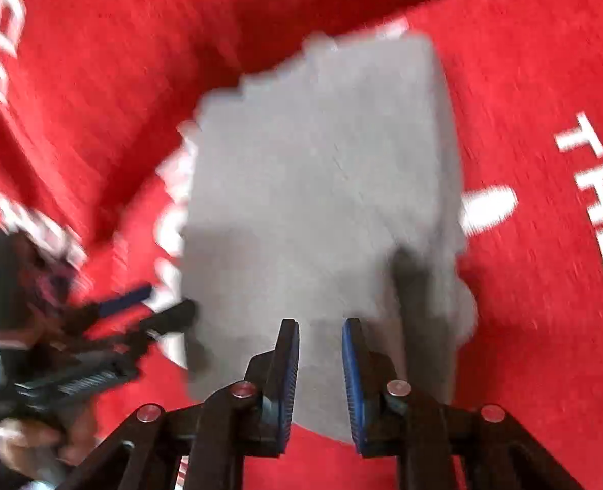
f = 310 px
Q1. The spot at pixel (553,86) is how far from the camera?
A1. Looks like 13.8 centimeters.

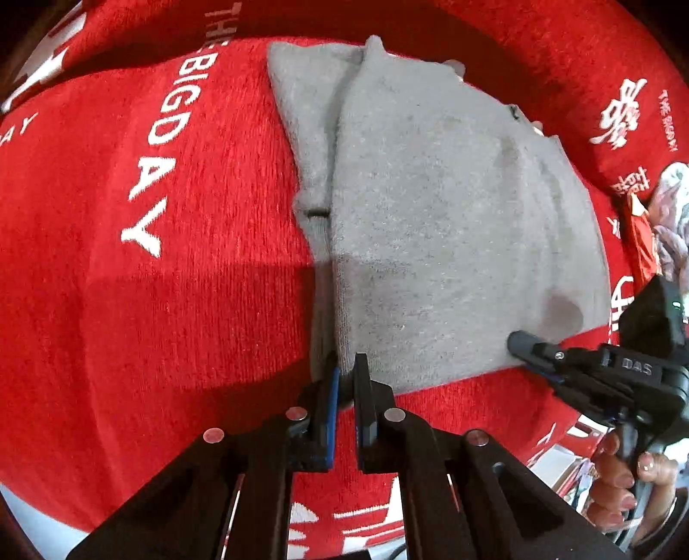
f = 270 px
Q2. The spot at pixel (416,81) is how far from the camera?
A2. Looks like 18.2 centimeters.

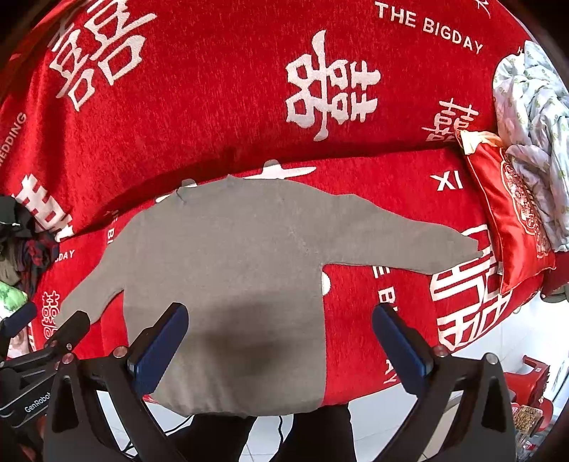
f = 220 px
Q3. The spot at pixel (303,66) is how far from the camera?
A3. Looks like 27.8 centimeters.

